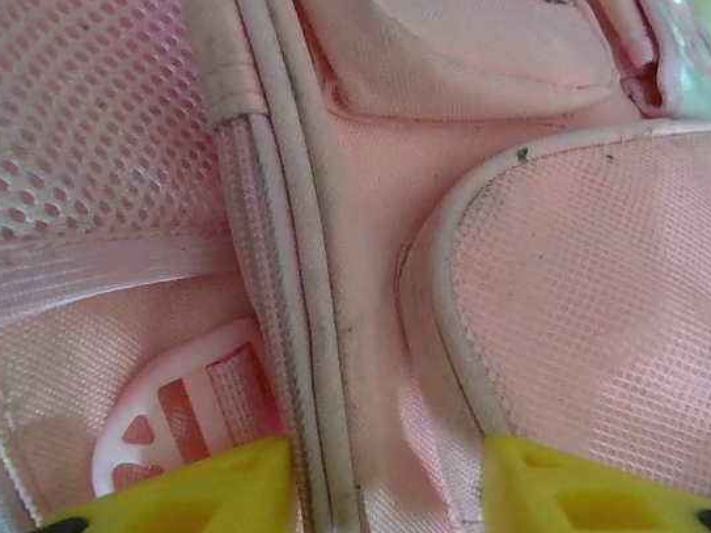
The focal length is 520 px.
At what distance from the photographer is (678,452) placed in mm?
115

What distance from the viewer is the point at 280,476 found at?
0.08 meters

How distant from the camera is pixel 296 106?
89 millimetres

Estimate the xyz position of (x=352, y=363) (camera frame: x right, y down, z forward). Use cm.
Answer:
(0.0, 1.8, 9.3)

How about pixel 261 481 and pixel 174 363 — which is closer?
pixel 261 481

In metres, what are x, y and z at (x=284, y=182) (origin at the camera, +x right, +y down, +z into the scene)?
(-0.012, -0.014, 0.086)

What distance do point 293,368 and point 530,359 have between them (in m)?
0.05

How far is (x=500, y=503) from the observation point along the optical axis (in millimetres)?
77

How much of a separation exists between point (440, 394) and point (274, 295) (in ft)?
0.14

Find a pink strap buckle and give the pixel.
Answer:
(177,409)

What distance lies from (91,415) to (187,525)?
3.2 cm

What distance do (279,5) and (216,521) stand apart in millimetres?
80

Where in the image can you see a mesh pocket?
[616, 311]

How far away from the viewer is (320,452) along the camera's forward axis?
0.09 m

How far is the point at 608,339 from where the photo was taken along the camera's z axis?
117 mm

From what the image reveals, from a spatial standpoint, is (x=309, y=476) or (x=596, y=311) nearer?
(x=309, y=476)

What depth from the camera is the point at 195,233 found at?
0.10 meters

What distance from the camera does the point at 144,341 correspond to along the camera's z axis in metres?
0.10

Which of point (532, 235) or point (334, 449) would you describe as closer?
point (334, 449)
